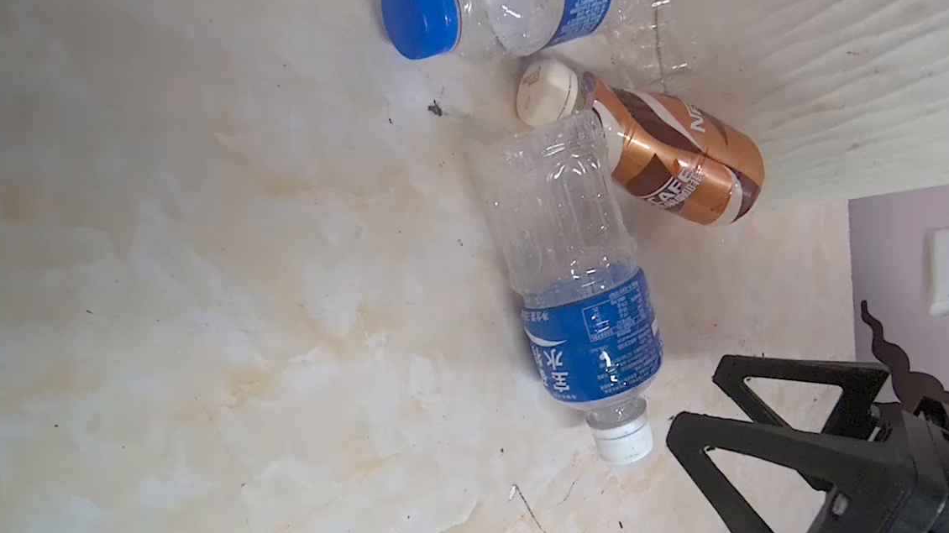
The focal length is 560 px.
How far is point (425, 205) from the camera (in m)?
0.261
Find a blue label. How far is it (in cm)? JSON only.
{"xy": [597, 343], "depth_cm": 26.2}
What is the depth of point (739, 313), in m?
0.463
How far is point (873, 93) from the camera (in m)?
0.320
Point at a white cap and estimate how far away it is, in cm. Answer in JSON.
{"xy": [547, 88], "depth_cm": 28.0}
